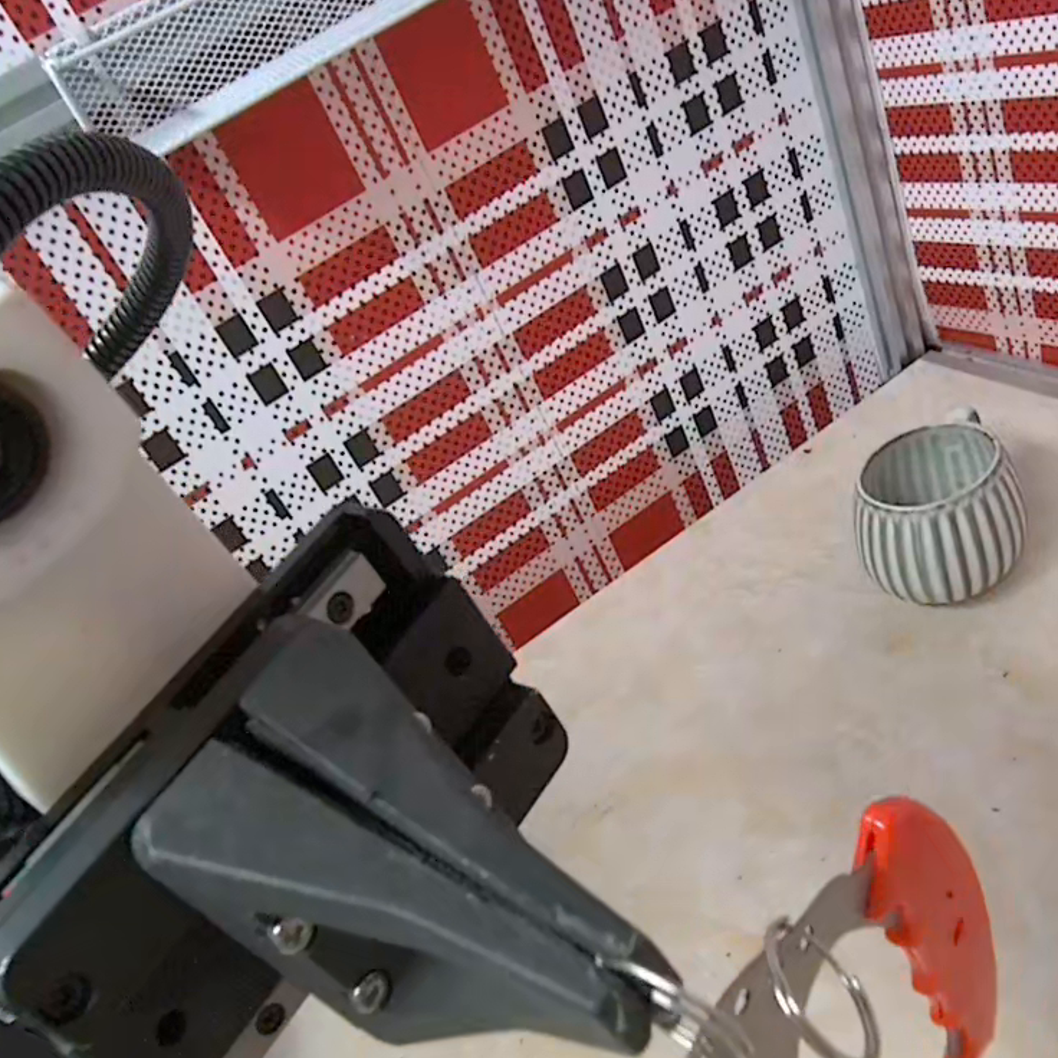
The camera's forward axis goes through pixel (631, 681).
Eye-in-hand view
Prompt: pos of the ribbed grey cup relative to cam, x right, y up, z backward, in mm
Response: (157, 60, -572)

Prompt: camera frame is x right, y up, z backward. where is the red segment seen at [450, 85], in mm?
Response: (-137, 363, -644)

